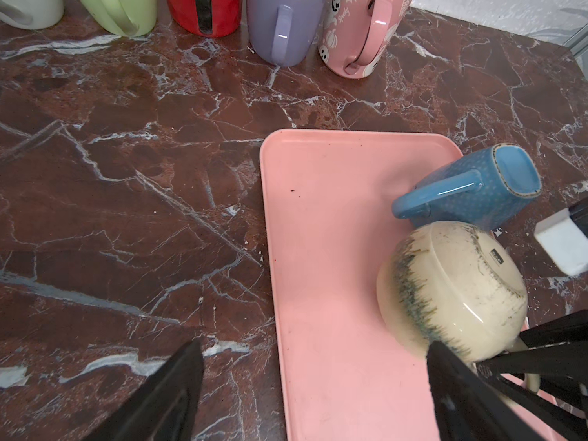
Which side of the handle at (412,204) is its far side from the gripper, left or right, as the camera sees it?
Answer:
right
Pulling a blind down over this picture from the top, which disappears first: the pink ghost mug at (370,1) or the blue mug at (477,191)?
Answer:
the pink ghost mug
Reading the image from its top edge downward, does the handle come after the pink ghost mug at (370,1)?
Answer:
yes
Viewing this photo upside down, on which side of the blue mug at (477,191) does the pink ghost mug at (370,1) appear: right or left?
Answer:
right
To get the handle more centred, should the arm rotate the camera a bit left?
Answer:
no
